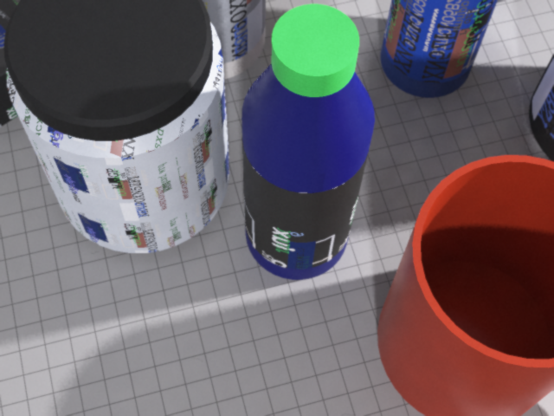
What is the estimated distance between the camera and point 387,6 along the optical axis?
1.689 ft

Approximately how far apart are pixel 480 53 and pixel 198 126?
20.9 cm

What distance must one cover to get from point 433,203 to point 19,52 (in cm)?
17.1

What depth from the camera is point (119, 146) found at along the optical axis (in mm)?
350

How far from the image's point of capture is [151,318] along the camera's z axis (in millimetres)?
432

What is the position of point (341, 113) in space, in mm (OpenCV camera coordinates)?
(23, -34, 324)

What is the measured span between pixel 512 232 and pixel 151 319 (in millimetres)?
175

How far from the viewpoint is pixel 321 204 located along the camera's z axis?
36.5cm

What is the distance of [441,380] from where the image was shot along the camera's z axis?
36.3 centimetres

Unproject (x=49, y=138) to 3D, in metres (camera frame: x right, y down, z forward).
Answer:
(-0.090, -0.028, 0.353)

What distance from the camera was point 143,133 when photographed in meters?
0.35

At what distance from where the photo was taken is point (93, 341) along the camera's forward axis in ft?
1.40

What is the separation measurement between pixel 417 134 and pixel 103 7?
0.635ft

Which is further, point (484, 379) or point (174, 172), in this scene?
point (174, 172)

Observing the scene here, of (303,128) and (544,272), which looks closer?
(303,128)

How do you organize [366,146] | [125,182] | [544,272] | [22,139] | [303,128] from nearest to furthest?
[303,128], [366,146], [125,182], [544,272], [22,139]

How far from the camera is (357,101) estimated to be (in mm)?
330

